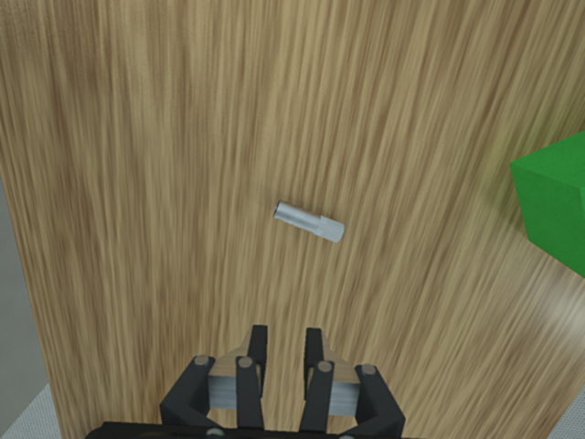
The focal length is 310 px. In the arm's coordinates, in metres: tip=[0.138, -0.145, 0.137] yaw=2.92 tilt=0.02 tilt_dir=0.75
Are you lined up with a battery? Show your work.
Battery: pixel (308, 220)
Going straight down, the gripper lands at: (294, 229)
Error right in the picture ≈ 0.010 m
Error up in the picture ≈ 0.015 m
Picture right, in the arm's axes = (cos(yaw), sin(yaw)) = (cos(2.92), sin(2.92)) = (-0.976, 0.220)
Picture up, in the arm's axes = (-sin(yaw), cos(yaw)) = (-0.220, -0.976)
Move = error right · picture right + error up · picture up = 0.010 · (-0.976, 0.220) + 0.015 · (-0.220, -0.976) = (-0.013, -0.012) m
Goal = tip + move = (0.138, -0.145) + (-0.013, -0.012) = (0.125, -0.157) m
Length of the move = √((-0.013)² + (-0.012)²) = 0.018 m
Lined up (within 0.02 m)? 0.018 < 0.02, so yes
